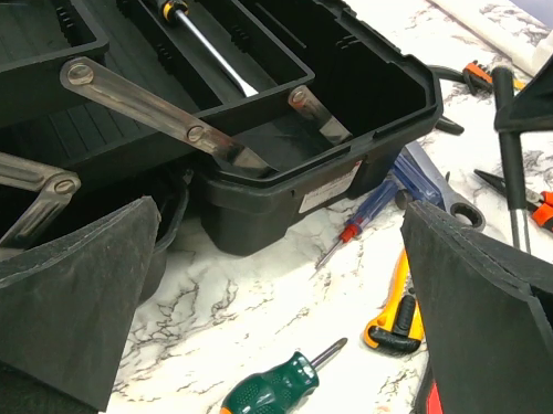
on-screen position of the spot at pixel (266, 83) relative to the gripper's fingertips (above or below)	above
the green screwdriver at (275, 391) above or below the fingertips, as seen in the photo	below
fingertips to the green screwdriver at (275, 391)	15.3 cm
